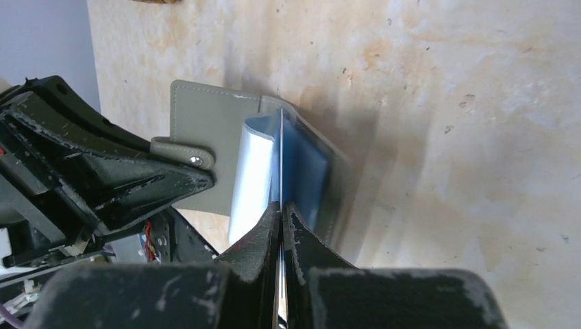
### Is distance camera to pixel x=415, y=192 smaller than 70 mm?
no

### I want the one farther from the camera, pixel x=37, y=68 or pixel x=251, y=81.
pixel x=37, y=68

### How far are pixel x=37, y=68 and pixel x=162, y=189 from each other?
531 mm

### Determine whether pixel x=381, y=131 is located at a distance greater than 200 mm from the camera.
no

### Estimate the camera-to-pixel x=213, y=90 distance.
187 mm

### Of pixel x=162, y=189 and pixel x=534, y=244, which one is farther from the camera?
pixel x=162, y=189

